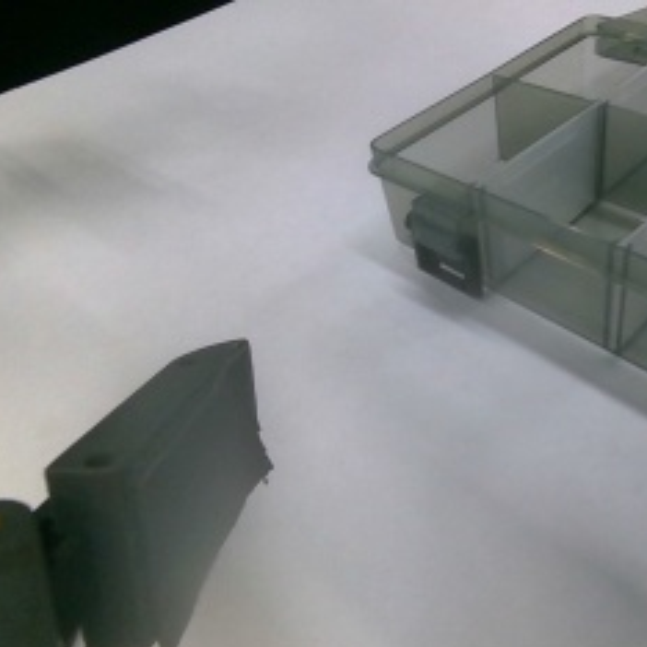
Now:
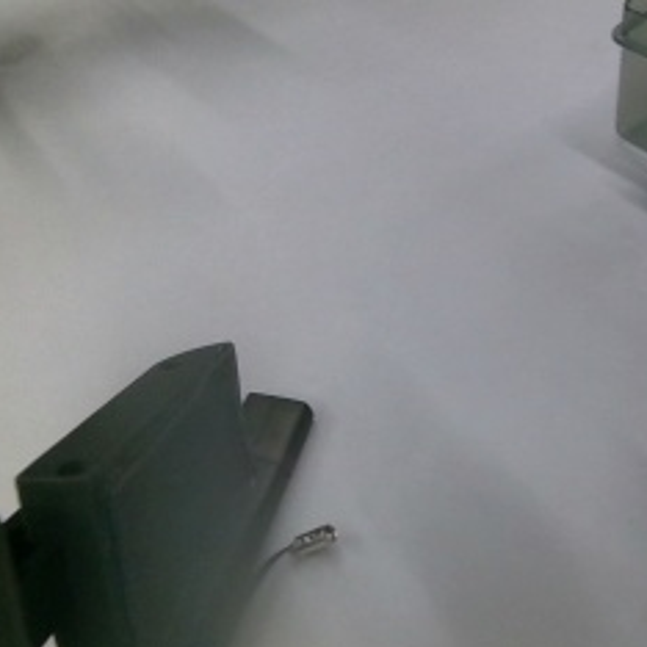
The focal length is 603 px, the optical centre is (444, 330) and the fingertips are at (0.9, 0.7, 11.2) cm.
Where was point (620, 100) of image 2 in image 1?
[392, 215]
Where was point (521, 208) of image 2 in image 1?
[317, 314]
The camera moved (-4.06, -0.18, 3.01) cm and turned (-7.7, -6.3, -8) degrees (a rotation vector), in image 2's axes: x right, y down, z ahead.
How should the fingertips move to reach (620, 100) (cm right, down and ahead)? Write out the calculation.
Match in image 1: (392, 215)
Lens distortion: small
Without the rotation = (392, 215) rotated by (7.7, 6.3, 8) degrees = (481, 127)
Parallax in x = 481 - 620 = -139 px
Pixels from centre = 481 - 444 = 37 px
Depth = (focal length * move right - pixels from centre * move ahead) / parallax = (603 * (-4.06) - 37 * 3.01) / (-139) = (-2448.18 - 111.37) / (-139) = -2559.55 / (-139) = 18.4 cm
Right of the camera = (x - centre x) * depth / focal length = (620 - 444) * 18.4 / 603 = 5.4 cm
Down from the camera = (y - centre y) * depth / focal length = (100 - 330) * 18.4 / 603 = -7.0 cm
From the fingertips = (right, down, depth) - fingertips = (5.4, -7.0, 18.4) - (0.9, 0.7, 11.2) = (4.5, -7.7, 7.2) cm
Is that point where the fingertips would close? no
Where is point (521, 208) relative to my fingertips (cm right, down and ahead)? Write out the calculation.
Match in image 1: (317, 314)
Lens distortion: small
Without the rotation = (317, 314) rotated by (7.7, 6.3, 8) degrees = (393, 220)
Parallax in x = 393 - 521 = -128 px
Pixels from centre = 393 - 444 = -51 px
Depth = (focal length * move right - pixels from centre * move ahead) / parallax = (603 * (-4.06) - (-51) * 3.01) / (-128) = (-2448.18 - (-153.51)) / (-128) = -2294.67 / (-128) = 17.9 cm
Right of the camera = (x - centre x) * depth / focal length = (521 - 444) * 17.9 / 603 = 2.3 cm
Down from the camera = (y - centre y) * depth / focal length = (208 - 330) * 17.9 / 603 = -3.6 cm
From the fingertips = (right, down, depth) - fingertips = (2.3, -3.6, 17.9) - (0.9, 0.7, 11.2) = (1.4, -4.3, 6.7) cm
Is that point where the fingertips would close? no
